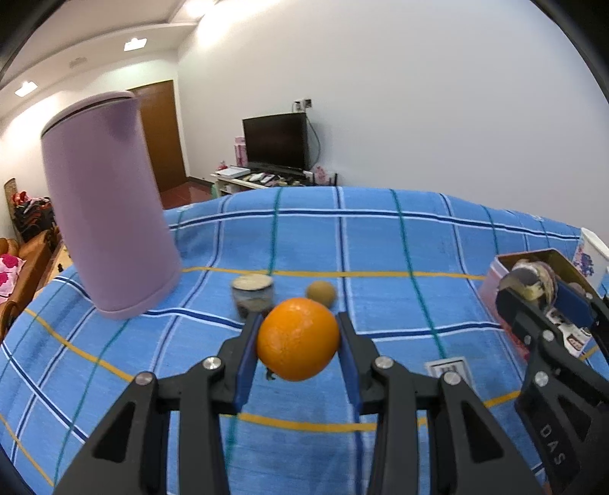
<question>depth of the spot at (313, 207)
[A] 11 cm
[B] 18 cm
[C] 7 cm
[D] 29 cm</question>
<answer>D</answer>
<question>depth of the spot at (425, 333)
[A] 146 cm
[B] 36 cm
[C] 72 cm
[D] 18 cm</question>
<answer>D</answer>
<question>depth of the spot at (167, 194)
[A] 180 cm
[B] 93 cm
[C] 348 cm</question>
<answer>C</answer>
<question>depth of the spot at (193, 151)
[A] 336 cm
[B] 738 cm</question>
<answer>A</answer>
<question>depth of the spot at (440, 291)
[A] 47 cm
[B] 32 cm
[C] 70 cm
[D] 22 cm</question>
<answer>D</answer>
<question>depth of the spot at (339, 167)
[A] 95 cm
[B] 156 cm
[C] 258 cm
[D] 425 cm</question>
<answer>B</answer>
<question>Need depth of the spot at (103, 258) from the camera.
[A] 58 cm
[B] 17 cm
[C] 31 cm</question>
<answer>B</answer>
